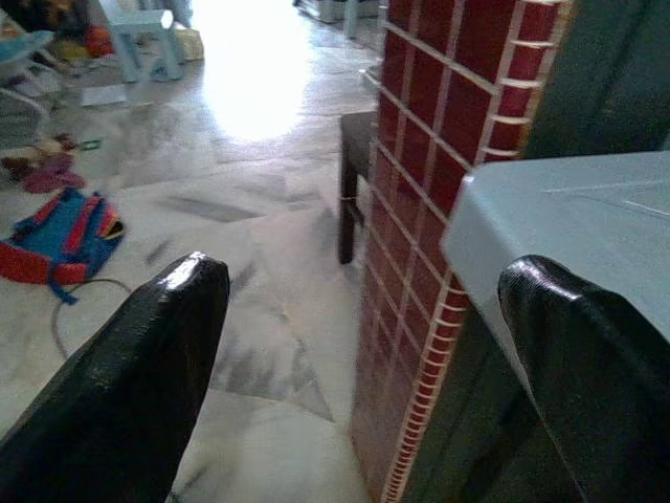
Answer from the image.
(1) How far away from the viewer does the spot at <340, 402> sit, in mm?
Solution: I'd say 875 mm.
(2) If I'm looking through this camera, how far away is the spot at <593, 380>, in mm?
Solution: 70 mm or so.
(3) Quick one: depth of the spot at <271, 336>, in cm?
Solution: Approximately 98.3 cm.
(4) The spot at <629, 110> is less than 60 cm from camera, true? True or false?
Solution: true
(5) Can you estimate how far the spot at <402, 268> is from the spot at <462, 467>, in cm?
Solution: Roughly 35.8 cm in a straight line.
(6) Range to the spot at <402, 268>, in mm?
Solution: Its depth is about 405 mm.
